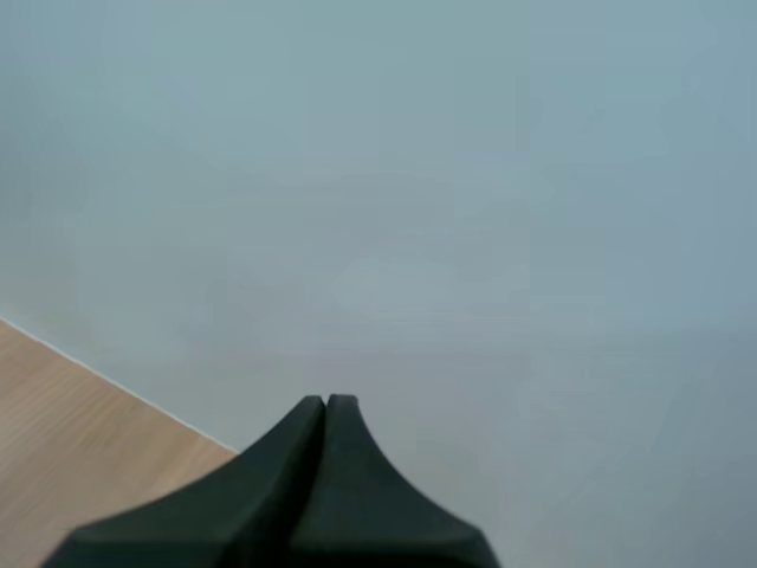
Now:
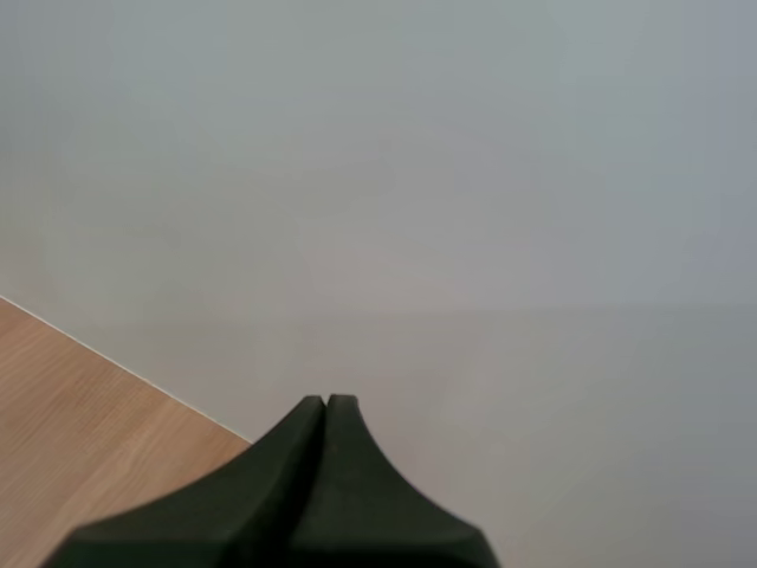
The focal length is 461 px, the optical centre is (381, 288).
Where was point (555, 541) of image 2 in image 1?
out of view
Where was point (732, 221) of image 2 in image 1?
out of view
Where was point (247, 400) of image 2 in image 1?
hidden
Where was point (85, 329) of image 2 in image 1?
[111, 366]
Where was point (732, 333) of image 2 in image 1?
out of view
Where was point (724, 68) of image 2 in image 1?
out of view
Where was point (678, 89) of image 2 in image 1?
out of view
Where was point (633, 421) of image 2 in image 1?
out of view
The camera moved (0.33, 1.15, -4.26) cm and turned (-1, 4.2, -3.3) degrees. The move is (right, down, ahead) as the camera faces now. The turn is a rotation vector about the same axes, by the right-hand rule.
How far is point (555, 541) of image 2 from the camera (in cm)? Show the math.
In image 1: out of view, so can't triangulate
Depth by eye ≈ 38.2 cm
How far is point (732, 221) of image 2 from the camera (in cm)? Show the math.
In image 1: out of view, so can't triangulate
Depth by eye ≈ 18.5 cm
